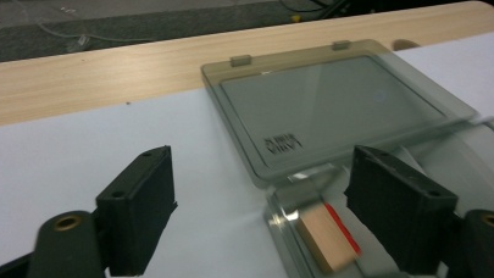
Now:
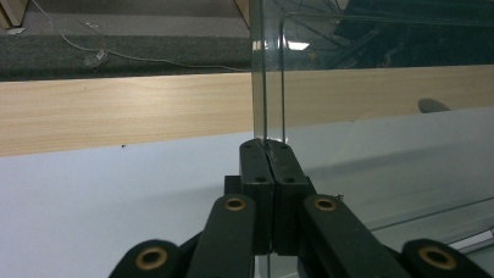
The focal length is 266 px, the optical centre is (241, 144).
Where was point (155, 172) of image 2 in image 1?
[160, 121]
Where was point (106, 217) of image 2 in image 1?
[125, 160]
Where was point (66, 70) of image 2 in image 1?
hidden
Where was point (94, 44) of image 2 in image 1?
[74, 30]
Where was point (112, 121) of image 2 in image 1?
[114, 86]
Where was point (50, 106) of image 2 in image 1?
[55, 79]
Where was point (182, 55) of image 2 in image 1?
[165, 32]
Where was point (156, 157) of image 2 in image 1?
[159, 110]
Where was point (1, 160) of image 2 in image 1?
[26, 124]
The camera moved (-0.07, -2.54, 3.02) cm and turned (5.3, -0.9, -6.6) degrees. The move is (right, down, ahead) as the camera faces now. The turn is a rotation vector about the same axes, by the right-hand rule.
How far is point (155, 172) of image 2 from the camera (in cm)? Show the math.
Same point in image 1: (160, 121)
Lens distortion: small
Without the rotation = (160, 121) rotated by (-5.3, 0.9, 6.6) degrees = (167, 137)
Parallax in y = 137 - 172 = -35 px
Pixels from centre = 137 - 144 = -7 px
Depth = (focal length * move down - pixels from centre * move ahead) / parallax = (266 * (-2.54) - (-7) * 3.02) / (-35) = (-675.64 - (-21.14)) / (-35) = -654.5 / (-35) = 18.7 cm
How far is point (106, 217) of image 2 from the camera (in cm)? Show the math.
Same point in image 1: (125, 160)
Lens distortion: small
Without the rotation = (125, 160) rotated by (-5.3, 0.9, 6.6) degrees = (127, 171)
Parallax in y = 171 - 217 = -46 px
Pixels from centre = 171 - 144 = 27 px
Depth = (focal length * move down - pixels from centre * move ahead) / parallax = (266 * (-2.54) - 27 * 3.02) / (-46) = (-675.64 - 81.54) / (-46) = -757.18 / (-46) = 16.5 cm
